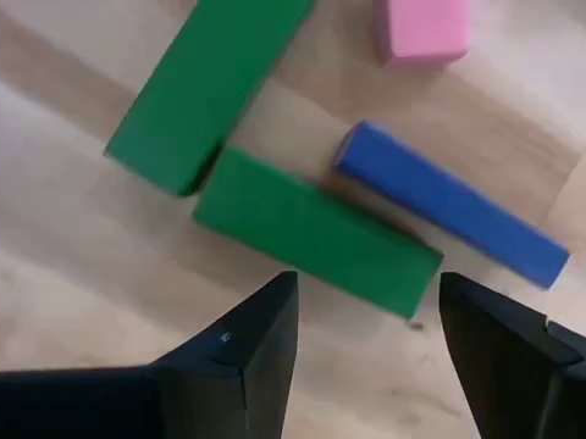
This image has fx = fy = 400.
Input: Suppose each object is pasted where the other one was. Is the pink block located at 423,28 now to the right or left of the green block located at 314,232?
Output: left
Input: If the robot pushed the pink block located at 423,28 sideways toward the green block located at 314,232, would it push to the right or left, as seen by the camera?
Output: left
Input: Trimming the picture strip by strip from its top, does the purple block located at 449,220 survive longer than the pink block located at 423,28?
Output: yes
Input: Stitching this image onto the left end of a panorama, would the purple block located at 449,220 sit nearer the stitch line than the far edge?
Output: yes
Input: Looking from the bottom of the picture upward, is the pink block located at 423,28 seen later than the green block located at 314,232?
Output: yes
